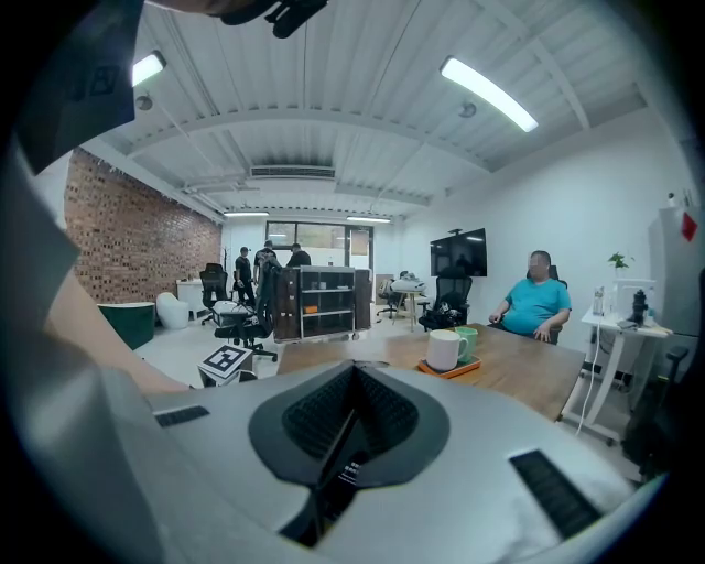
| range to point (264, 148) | 199 cm |
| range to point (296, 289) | 189 cm |
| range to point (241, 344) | 176 cm |
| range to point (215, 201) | 326 cm |
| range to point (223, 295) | 258 cm |
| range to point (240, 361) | 20 cm |
